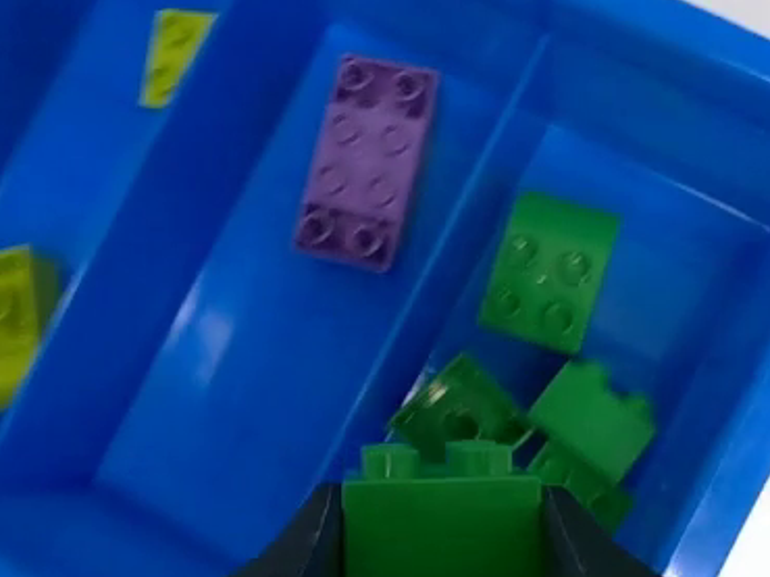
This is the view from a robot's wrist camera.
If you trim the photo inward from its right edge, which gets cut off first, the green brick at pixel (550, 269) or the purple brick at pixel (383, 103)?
the green brick

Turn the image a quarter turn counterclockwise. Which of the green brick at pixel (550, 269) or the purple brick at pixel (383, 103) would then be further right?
the green brick

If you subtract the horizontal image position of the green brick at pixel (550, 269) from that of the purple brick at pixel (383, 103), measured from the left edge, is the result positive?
no

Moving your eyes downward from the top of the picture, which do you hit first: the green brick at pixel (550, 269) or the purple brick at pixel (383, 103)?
the purple brick

